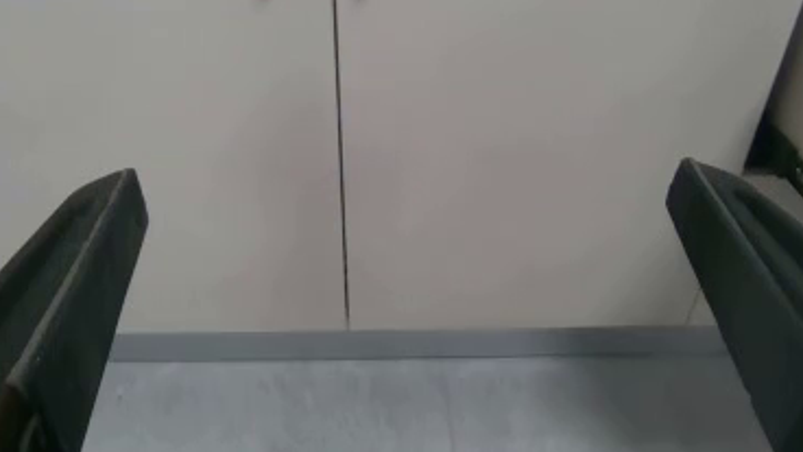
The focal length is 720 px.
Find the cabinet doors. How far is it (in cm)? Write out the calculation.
Location: (537, 79)
Endpoints: (341, 73), (773, 73)
Apparent size = 773 - 341 = 432 px
Actual size ≈ 40.7 cm
Distance = focal length × actual size / apparent size = 720 × 40.7 / 432 = 67.8 cm
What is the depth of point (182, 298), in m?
0.84
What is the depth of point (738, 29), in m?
0.64
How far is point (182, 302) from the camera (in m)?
0.85
